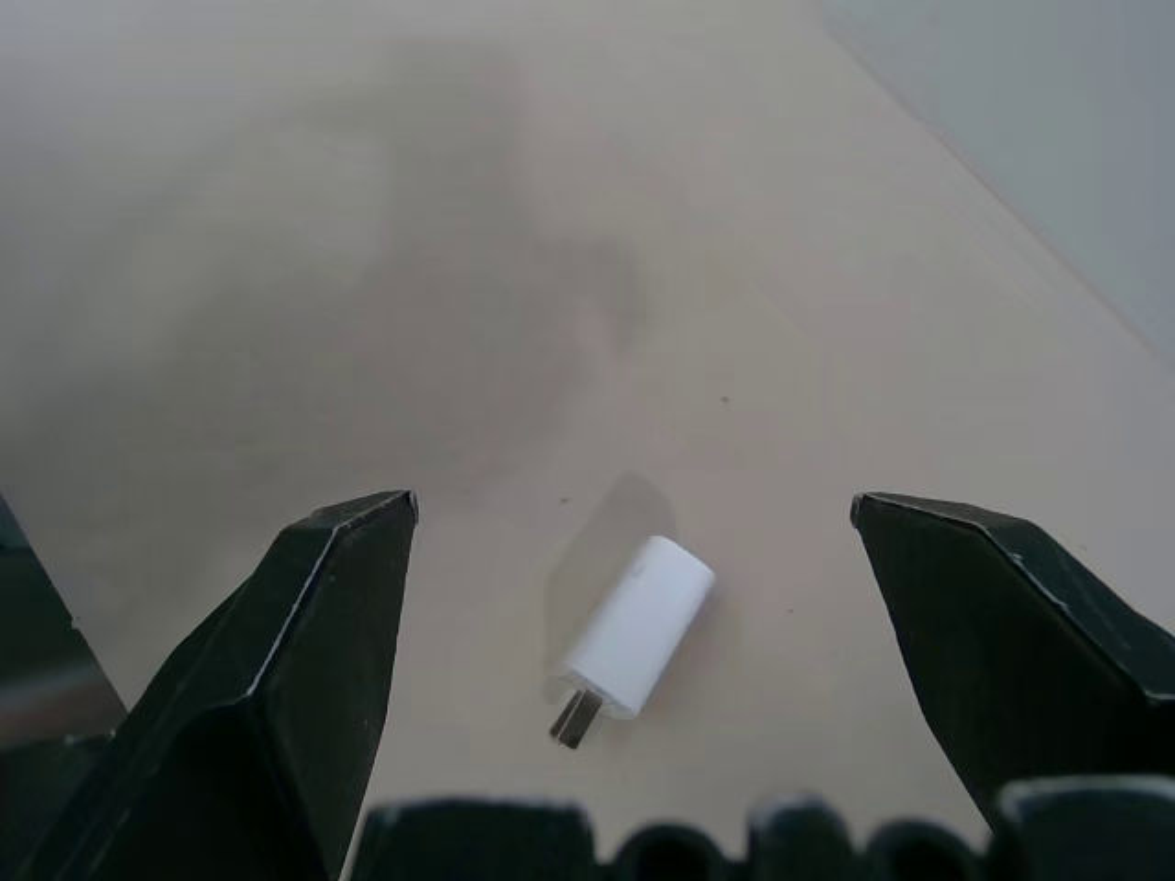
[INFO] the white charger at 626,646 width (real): 0.9 inches
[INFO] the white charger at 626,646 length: 2.3 inches
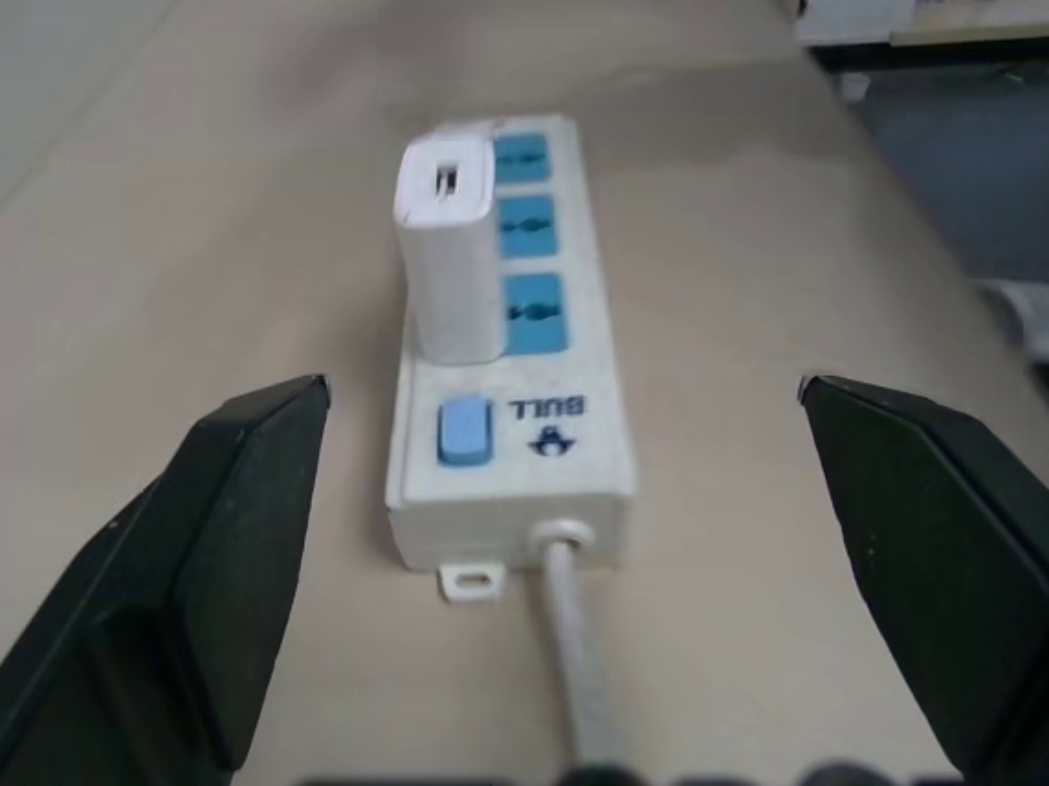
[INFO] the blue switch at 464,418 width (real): 0.4 inches
